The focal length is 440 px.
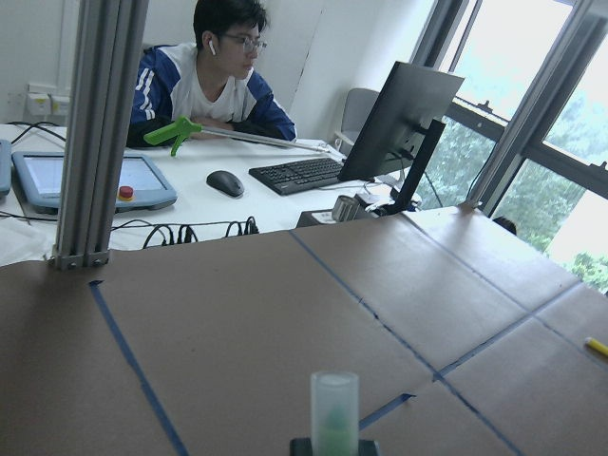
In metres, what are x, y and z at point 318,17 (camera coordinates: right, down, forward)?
(0.072, -1.067, 2.213)

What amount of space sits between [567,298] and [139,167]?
1.10m

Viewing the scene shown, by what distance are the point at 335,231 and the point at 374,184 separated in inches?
26.30

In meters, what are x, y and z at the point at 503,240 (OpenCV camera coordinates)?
(0.579, 0.030, 1.288)

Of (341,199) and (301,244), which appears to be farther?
(341,199)

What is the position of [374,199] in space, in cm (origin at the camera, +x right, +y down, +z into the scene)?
(22.6, -9.8, 142.1)

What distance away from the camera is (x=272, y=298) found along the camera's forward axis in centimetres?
69.9

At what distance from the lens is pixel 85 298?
0.57 meters

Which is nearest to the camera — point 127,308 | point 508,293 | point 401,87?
point 127,308

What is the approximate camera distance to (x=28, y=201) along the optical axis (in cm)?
82.8

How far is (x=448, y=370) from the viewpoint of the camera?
69.3 centimetres

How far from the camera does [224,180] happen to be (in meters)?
1.17

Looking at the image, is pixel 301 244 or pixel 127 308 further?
pixel 301 244

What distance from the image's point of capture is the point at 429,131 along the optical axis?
1.24 m

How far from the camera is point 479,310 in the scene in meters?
0.89

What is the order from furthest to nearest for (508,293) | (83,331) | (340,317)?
(508,293)
(340,317)
(83,331)

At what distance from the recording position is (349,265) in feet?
2.85

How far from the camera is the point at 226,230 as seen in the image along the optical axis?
101.2 cm

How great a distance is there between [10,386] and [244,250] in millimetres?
413

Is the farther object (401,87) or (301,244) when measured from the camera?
(401,87)

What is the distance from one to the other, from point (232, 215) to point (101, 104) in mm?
594

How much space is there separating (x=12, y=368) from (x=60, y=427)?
0.291 feet

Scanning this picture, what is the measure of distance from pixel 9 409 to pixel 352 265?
23.53 inches
